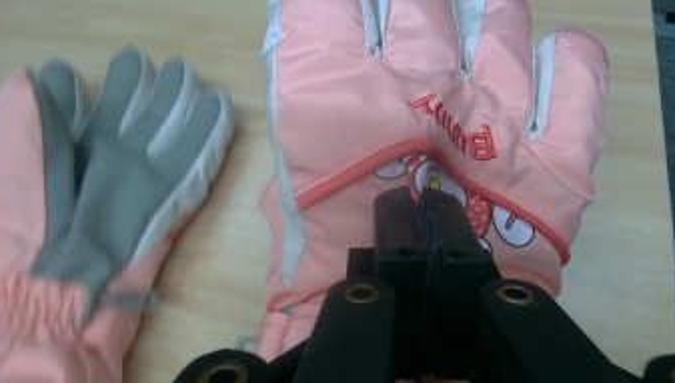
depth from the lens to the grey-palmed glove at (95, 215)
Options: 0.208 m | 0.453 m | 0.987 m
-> 0.208 m
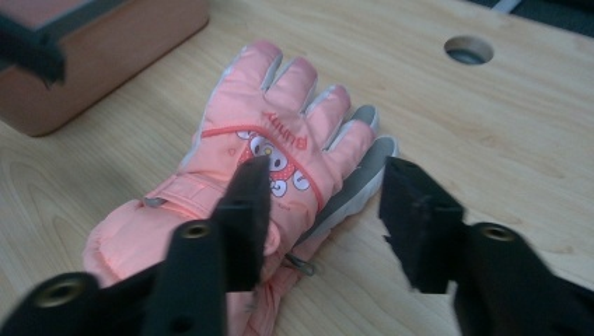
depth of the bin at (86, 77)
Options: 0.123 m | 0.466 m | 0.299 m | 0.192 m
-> 0.299 m
